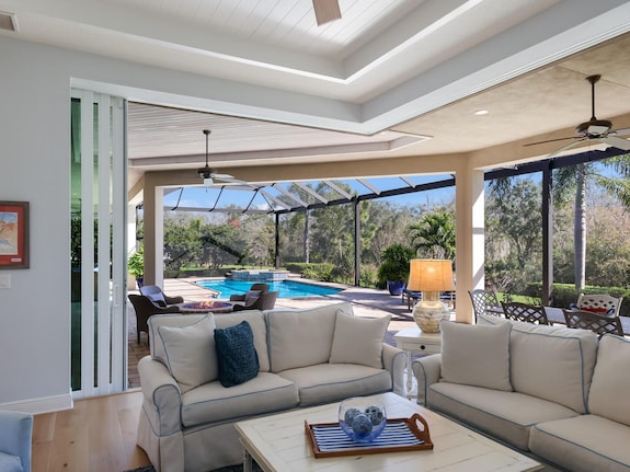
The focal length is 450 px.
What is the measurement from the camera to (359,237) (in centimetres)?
1334

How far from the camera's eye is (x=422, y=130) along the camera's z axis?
6.06 m

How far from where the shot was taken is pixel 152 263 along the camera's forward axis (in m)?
9.80

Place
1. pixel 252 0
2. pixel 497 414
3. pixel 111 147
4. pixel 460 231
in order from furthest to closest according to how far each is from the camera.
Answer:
1. pixel 460 231
2. pixel 111 147
3. pixel 252 0
4. pixel 497 414

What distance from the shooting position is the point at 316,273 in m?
15.4

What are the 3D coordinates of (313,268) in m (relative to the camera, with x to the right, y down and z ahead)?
(-0.04, 1.12, 15.45)

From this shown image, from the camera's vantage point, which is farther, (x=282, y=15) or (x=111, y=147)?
(x=111, y=147)

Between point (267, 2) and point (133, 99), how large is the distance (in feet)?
5.67

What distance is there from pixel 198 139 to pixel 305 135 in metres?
1.65

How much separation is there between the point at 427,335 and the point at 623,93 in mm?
3305

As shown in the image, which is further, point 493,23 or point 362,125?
point 362,125

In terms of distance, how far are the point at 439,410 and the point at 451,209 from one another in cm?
868

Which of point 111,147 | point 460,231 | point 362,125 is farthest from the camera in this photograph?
point 460,231

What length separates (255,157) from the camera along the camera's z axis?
8153 mm

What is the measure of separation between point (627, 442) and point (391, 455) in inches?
45.9

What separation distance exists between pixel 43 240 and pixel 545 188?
286 inches

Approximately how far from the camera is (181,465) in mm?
2648

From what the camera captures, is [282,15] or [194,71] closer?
[282,15]

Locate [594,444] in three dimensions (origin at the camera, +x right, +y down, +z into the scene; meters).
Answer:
(1.37, 1.02, 2.23)

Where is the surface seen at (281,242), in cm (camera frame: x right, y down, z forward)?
(-126, 24, 1683)

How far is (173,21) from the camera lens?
11.6 feet

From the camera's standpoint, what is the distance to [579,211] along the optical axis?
23.7ft

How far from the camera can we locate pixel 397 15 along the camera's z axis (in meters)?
3.47
